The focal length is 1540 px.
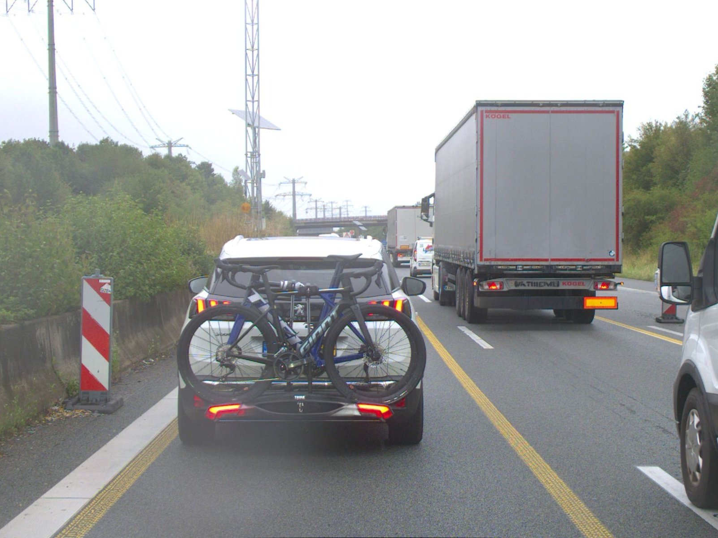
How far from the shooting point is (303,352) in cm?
1038

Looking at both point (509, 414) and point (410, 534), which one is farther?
point (509, 414)

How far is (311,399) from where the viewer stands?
1005 centimetres

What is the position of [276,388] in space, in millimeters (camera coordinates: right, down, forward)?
(-534, 769, 9957)

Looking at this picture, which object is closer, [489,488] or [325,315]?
[489,488]

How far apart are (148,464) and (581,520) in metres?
3.40

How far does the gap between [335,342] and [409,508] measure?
1817 millimetres

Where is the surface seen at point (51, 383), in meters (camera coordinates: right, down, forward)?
(-2.70, 1.00, 13.50)

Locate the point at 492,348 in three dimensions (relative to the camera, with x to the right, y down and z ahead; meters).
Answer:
(1.93, 1.15, 22.29)

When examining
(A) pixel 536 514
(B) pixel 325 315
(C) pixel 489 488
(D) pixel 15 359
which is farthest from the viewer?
(D) pixel 15 359

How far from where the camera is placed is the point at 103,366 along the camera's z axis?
13820 mm

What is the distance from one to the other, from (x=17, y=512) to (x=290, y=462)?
203 cm

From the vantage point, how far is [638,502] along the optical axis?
9.09 meters

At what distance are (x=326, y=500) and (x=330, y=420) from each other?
22.6 inches

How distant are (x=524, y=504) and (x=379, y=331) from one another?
207 cm

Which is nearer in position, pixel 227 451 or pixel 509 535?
pixel 509 535

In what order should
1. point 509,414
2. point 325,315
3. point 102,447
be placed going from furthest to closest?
1. point 509,414
2. point 102,447
3. point 325,315

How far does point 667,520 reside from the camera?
27.6 ft

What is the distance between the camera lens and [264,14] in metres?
61.0

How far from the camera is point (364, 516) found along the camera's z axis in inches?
344

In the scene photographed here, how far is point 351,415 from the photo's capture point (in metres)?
9.88

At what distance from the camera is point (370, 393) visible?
412 inches

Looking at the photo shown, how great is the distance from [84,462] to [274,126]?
50.8m
